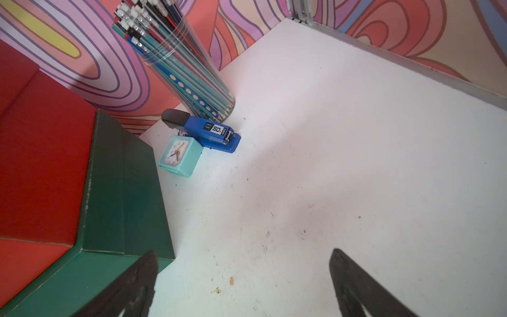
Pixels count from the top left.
Input: Which edge of the photo, right or left, is the dark green shoebox nearer to?
Output: Left
Input: To get farther from the dark green shoebox, which way should the gripper slide sideways in the camera's view, left or right?
Output: Right
